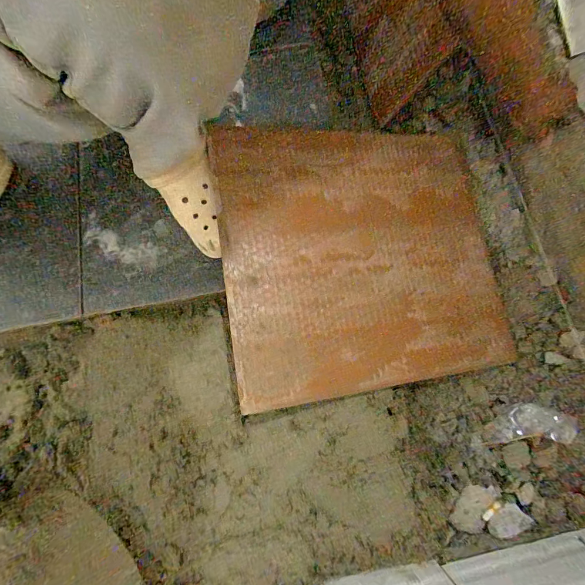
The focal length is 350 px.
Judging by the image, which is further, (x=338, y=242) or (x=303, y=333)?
(x=338, y=242)

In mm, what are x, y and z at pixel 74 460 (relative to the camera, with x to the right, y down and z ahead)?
(-272, 209, 430)

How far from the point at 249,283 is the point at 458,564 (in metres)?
0.412

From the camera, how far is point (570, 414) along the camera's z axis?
0.477 metres

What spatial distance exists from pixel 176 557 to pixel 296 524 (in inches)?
5.66

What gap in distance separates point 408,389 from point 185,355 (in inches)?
12.27

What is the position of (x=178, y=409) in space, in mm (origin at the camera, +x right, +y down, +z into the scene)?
(-148, 152, 448)

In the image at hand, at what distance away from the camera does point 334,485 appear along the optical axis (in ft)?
1.391

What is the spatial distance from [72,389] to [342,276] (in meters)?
0.387

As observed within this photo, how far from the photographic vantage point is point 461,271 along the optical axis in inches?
20.39

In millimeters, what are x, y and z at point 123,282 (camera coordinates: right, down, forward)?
(-238, -14, 486)

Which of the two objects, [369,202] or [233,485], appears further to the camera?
[369,202]

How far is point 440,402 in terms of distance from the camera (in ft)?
1.650

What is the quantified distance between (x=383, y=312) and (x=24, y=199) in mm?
556

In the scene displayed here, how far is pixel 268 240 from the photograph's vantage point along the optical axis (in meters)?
0.448

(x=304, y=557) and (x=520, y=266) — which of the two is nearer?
(x=304, y=557)

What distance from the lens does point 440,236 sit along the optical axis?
0.529m

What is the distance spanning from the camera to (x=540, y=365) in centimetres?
50.4

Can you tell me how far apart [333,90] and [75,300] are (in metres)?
0.537

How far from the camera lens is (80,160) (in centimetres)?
52.8

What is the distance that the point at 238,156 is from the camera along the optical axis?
1.546 ft
